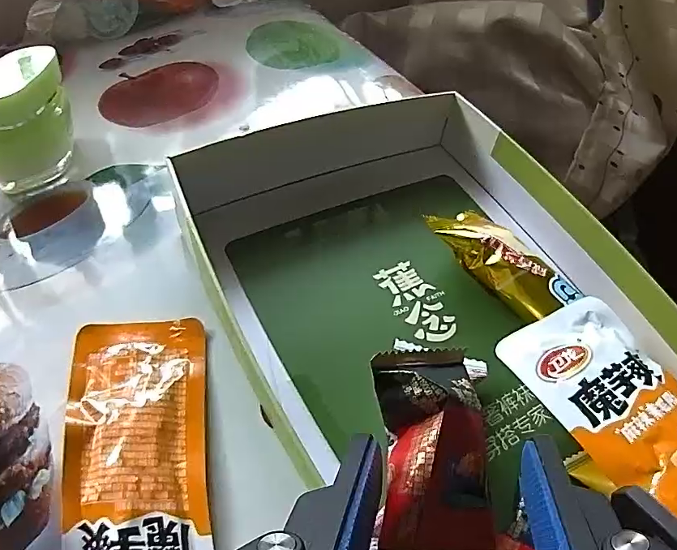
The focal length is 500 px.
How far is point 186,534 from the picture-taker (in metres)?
0.133

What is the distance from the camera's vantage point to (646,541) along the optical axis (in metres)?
0.064

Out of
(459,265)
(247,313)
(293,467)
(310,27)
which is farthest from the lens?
(310,27)

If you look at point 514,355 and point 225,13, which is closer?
point 514,355

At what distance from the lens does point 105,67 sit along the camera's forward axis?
325 millimetres

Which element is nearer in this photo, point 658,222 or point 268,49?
point 268,49

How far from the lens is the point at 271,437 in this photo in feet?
0.527

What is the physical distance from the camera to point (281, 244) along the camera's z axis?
0.212 m

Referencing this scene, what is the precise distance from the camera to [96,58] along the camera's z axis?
33.7 centimetres

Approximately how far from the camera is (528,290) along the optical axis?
0.179 metres

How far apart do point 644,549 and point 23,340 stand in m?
0.218

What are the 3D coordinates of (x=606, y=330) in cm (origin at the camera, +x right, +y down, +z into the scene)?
(9.4, 1.9, 15.8)

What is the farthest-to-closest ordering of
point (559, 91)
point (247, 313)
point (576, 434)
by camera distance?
point (559, 91)
point (247, 313)
point (576, 434)

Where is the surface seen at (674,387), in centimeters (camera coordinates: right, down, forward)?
(11.1, 3.6, 13.6)

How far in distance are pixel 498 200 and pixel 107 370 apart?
191mm

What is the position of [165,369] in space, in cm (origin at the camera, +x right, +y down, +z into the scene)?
(-6.3, 3.2, 17.1)

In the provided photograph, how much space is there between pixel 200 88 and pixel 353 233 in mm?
165

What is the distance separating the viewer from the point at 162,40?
352mm

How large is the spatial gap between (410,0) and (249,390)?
24.09 inches

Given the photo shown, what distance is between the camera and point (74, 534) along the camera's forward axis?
0.127 metres

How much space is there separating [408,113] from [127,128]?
0.165 metres

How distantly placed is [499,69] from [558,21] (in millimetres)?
98
